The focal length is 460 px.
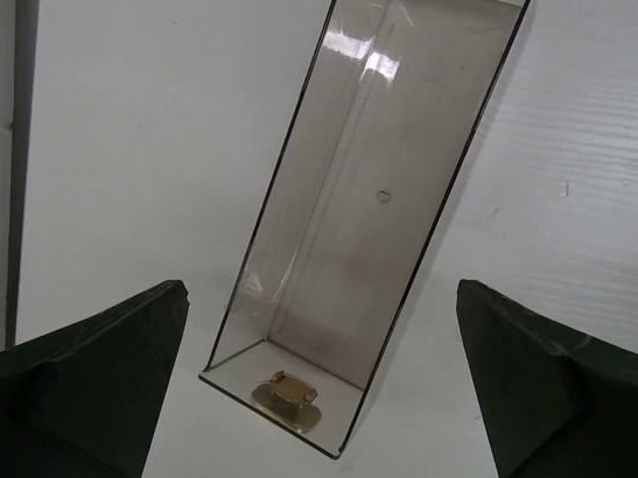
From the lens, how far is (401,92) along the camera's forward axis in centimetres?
24.4

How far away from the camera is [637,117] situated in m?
0.204

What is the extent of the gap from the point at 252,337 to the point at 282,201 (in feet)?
0.272

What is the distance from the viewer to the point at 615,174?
0.209 m

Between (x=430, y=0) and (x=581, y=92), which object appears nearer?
(x=581, y=92)

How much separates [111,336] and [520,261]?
0.194 meters

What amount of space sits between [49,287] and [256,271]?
18.7cm

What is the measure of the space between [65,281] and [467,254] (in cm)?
29.2

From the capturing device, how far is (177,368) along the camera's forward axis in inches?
12.35

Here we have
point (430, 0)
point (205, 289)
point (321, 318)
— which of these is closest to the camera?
point (430, 0)

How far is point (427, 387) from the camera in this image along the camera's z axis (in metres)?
0.250

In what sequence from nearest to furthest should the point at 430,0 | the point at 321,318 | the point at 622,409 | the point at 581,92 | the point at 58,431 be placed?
1. the point at 622,409
2. the point at 58,431
3. the point at 581,92
4. the point at 430,0
5. the point at 321,318

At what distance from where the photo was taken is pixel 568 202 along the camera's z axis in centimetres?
21.7

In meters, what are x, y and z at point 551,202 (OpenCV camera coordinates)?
(0.115, -0.018, 0.220)

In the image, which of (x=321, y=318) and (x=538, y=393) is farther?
(x=321, y=318)

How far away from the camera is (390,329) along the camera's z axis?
0.836ft

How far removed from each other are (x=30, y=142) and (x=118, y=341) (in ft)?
1.034

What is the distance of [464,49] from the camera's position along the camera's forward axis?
231 millimetres

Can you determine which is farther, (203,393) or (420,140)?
(203,393)

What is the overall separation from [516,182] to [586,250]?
0.047 meters

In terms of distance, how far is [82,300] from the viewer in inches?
13.52

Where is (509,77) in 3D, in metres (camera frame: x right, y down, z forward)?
(0.095, -0.081, 0.224)

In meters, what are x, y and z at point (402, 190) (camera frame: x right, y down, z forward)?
(0.046, -0.026, 0.247)
